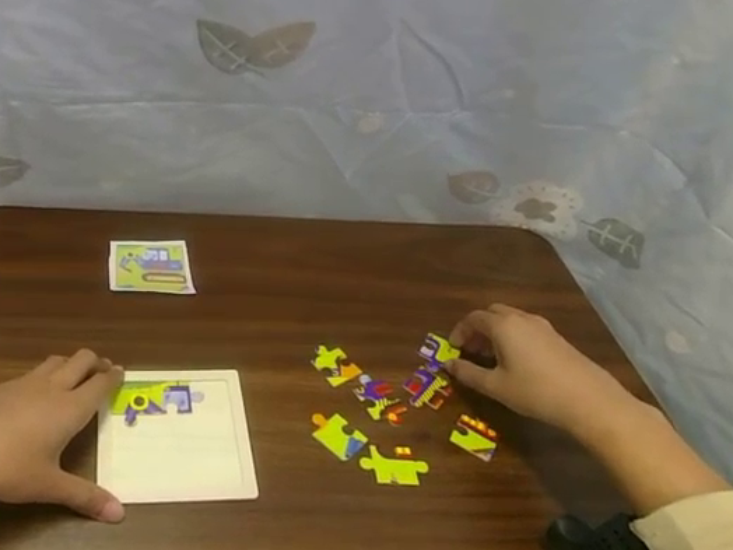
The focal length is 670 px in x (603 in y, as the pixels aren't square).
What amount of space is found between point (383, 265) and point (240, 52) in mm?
283

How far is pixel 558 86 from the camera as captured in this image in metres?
0.612

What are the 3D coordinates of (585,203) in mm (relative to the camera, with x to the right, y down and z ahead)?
(203, -80, 728)

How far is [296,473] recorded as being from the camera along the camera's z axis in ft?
1.646

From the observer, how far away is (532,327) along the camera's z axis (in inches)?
21.86

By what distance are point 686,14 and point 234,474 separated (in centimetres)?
49.3

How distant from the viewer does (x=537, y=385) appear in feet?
1.716

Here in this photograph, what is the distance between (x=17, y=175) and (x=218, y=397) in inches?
11.10

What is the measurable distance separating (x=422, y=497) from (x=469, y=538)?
38 mm

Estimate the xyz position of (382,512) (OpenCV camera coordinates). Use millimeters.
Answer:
(6, 178, 504)

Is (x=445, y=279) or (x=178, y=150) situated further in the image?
(x=445, y=279)

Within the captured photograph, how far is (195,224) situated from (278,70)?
21.3 centimetres

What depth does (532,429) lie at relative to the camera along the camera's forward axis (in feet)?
1.996

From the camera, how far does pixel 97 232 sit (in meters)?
0.606

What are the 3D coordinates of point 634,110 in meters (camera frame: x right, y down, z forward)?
(0.220, -0.158, 0.640)

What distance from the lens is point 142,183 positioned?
61.0 cm

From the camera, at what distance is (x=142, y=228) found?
630 mm

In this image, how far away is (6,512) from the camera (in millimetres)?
405

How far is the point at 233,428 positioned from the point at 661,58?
18.20 inches
